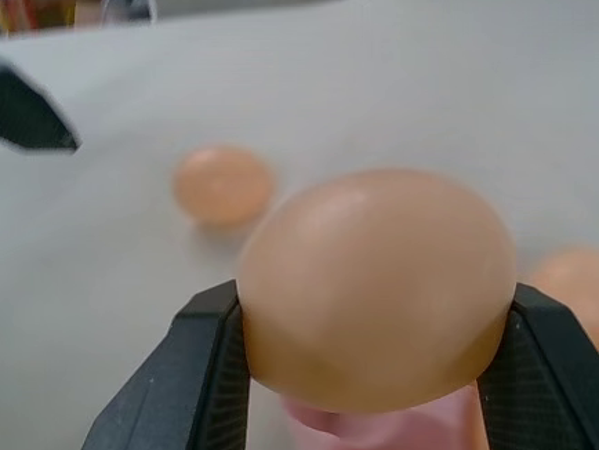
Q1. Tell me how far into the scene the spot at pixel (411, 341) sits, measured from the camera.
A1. 7.8 centimetres, roughly.

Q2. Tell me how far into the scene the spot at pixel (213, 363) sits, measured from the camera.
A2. 7.1 centimetres, roughly.

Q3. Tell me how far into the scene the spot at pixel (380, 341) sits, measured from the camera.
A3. 7.8 centimetres, roughly.

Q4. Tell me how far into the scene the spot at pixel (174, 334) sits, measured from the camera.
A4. 7.7 centimetres, roughly.

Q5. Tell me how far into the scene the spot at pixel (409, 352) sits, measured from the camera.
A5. 7.8 centimetres, roughly.

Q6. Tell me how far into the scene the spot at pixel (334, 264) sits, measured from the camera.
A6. 8.2 centimetres, roughly.

